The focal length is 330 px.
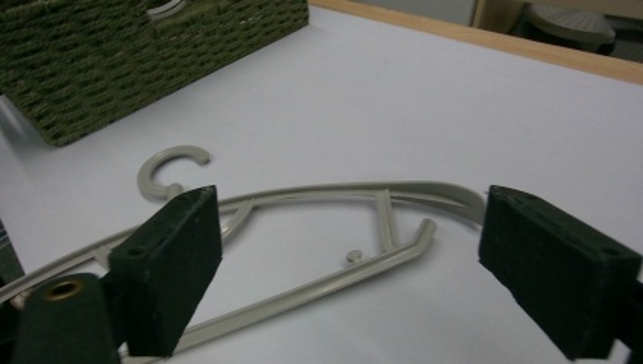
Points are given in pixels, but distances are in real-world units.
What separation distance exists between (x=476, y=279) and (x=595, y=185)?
0.428ft

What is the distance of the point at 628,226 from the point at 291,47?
15.91 inches

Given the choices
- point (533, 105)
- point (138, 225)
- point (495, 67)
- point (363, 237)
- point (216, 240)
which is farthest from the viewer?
point (495, 67)

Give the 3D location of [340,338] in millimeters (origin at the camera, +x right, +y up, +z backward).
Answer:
(11, -90, -188)

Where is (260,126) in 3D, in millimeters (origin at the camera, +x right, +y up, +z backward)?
(-62, 56, -336)

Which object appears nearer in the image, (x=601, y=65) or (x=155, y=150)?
(x=155, y=150)

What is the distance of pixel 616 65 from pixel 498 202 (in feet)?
1.415

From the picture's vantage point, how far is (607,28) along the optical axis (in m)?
1.416

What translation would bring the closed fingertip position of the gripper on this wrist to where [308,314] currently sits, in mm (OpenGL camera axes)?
(-16, -74, -87)

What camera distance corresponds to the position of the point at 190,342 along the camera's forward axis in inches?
7.49

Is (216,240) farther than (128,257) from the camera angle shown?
Yes

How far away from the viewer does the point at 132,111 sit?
37.4 cm

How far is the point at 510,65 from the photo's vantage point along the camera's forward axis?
0.373m

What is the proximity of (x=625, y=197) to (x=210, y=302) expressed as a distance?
0.299 m

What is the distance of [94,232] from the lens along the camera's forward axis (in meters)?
0.260

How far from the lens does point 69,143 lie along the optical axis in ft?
1.138

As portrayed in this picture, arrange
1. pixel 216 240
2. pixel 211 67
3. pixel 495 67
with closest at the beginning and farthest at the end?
pixel 216 240
pixel 495 67
pixel 211 67

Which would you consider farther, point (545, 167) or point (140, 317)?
point (545, 167)

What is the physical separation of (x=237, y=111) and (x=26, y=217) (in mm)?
208

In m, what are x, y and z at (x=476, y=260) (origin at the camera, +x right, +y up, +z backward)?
(0.101, -0.051, -0.214)

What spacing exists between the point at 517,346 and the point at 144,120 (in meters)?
0.388

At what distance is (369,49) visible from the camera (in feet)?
1.420

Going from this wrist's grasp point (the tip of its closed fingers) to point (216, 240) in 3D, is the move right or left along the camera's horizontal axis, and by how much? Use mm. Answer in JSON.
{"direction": "left", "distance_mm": 39}

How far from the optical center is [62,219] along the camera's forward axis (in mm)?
273

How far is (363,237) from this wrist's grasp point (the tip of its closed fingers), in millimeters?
128

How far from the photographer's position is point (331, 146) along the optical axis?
30.5cm

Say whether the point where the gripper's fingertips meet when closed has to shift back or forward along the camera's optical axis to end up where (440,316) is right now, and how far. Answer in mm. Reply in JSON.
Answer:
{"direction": "forward", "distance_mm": 79}
